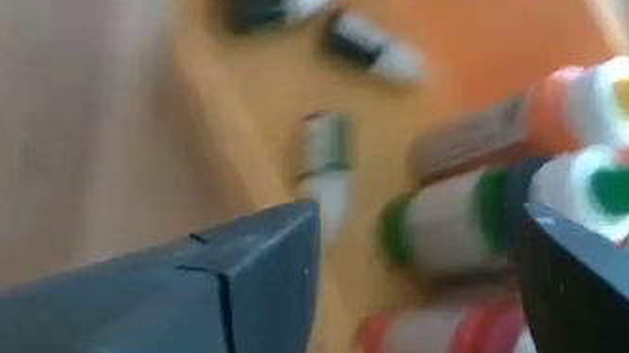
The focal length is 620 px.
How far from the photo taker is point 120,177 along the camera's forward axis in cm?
20.9

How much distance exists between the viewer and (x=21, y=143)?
0.198 m

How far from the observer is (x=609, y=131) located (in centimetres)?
17.9

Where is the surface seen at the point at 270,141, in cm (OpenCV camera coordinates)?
(-1.6, -1.3, 23.1)

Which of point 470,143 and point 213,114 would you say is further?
point 470,143

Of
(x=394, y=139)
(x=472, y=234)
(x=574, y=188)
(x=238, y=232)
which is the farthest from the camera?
(x=394, y=139)

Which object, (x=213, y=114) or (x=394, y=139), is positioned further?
(x=394, y=139)

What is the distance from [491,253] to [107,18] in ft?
0.499

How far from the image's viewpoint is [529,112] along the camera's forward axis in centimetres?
19.7

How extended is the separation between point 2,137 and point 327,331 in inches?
4.53

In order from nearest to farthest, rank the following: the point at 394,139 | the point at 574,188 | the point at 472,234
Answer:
the point at 574,188 < the point at 472,234 < the point at 394,139

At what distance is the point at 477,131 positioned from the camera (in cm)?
22.0

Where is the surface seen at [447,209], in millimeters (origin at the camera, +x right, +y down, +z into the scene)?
(45, 11, 207)

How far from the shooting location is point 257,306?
2.84 inches

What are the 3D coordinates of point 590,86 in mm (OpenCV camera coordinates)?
(86, -28, 182)

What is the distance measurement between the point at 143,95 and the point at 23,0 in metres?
0.049

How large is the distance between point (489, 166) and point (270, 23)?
96 mm

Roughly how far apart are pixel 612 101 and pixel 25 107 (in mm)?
182

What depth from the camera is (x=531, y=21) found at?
0.758 ft

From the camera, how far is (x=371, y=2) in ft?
0.848

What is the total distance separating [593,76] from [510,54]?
0.207 ft

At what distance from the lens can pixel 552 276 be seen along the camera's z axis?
8.7 centimetres

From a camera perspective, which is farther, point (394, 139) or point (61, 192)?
point (394, 139)
